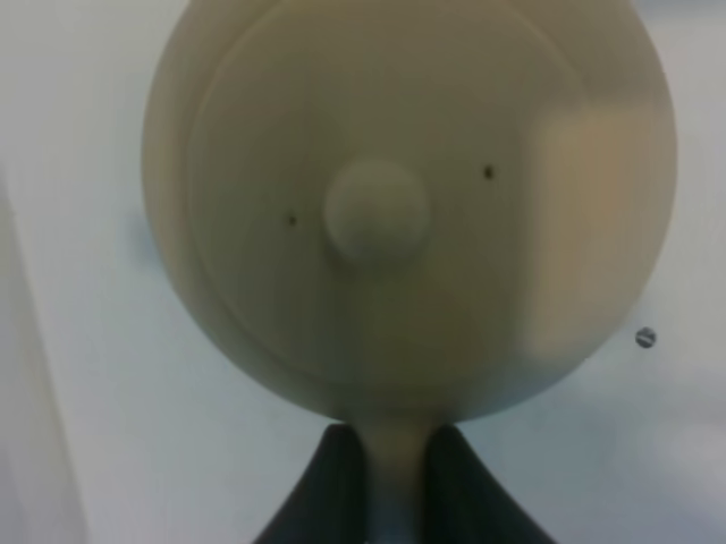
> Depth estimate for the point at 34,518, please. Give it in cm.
38.6
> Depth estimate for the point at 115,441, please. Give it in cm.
35.4
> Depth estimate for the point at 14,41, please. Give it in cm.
31.2
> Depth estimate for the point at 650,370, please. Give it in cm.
24.0
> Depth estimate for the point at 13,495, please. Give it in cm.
38.9
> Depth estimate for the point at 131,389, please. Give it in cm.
34.1
